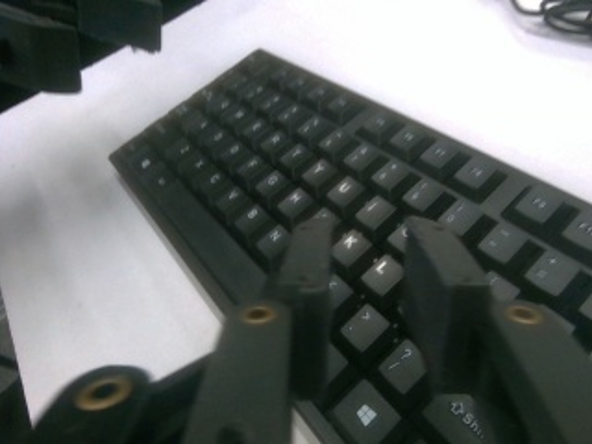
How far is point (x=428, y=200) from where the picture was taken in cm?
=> I'd say 16.0 cm.
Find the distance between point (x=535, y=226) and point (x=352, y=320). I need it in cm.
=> Roughly 7.6 cm.
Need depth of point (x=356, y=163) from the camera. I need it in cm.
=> That's 18.6 cm.
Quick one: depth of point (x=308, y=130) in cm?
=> Around 21.1 cm.
